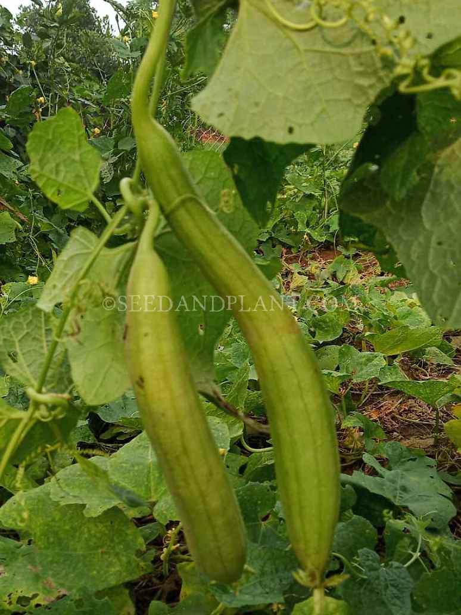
The green leaf at pixel (x=112, y=480) and the surface at (x=193, y=233): which is further from the camera? green leaf at pixel (x=112, y=480)
The long green gourd at pixel (x=180, y=420) and the surface at (x=248, y=174): which is further from the camera? surface at (x=248, y=174)
The curled tendril at pixel (x=49, y=398) — depth? Report lengths in millimetres. No need to be exact. 679
Distance, the curled tendril at pixel (x=49, y=398) to the long green gourd at pixel (x=180, y=420)? Report lengths in millimetres. No need to be exact. 138
Let me know whether the surface at (x=311, y=497) is farther from the camera than 400 mm. Return a boolean. true
please estimate depth for the surface at (x=274, y=172)
Report lengths in millimetres. No need to be exact. 694
